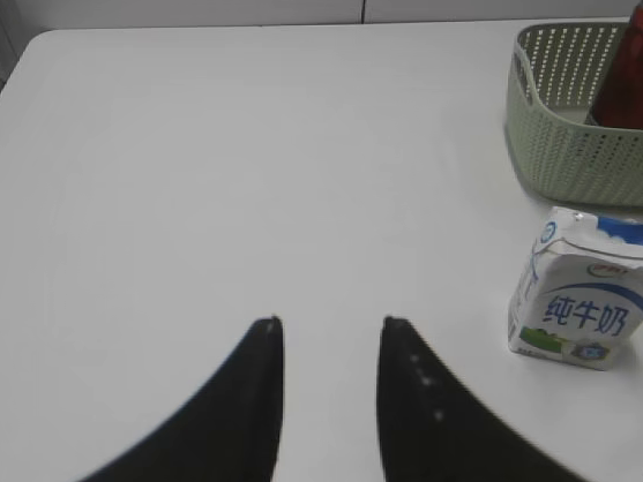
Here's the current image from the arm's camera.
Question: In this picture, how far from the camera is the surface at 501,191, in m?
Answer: 0.475m

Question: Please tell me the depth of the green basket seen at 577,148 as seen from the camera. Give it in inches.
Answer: 16.3in

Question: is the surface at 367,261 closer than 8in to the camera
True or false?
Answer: false

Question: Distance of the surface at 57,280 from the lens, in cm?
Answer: 40.2cm

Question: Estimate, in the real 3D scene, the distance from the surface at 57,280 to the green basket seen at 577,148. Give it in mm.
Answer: 383mm

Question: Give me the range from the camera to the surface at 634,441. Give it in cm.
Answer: 34.7cm

